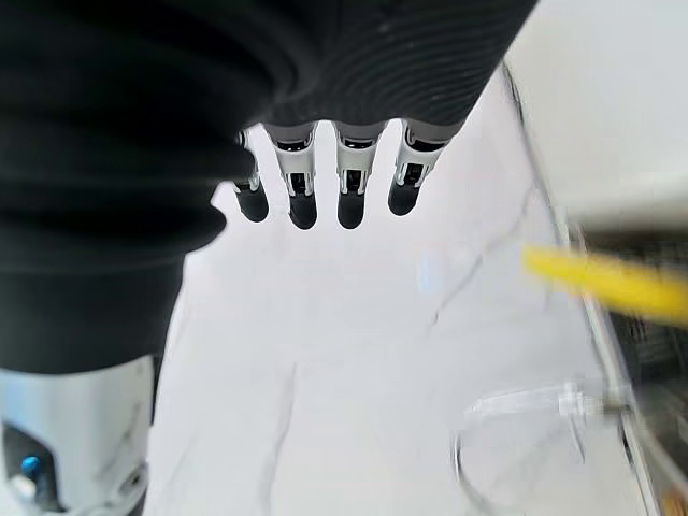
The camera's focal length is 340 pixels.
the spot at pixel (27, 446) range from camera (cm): 6
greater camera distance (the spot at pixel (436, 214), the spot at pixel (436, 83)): spot at pixel (436, 214)
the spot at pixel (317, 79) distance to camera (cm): 6
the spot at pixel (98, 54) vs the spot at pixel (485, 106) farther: spot at pixel (485, 106)
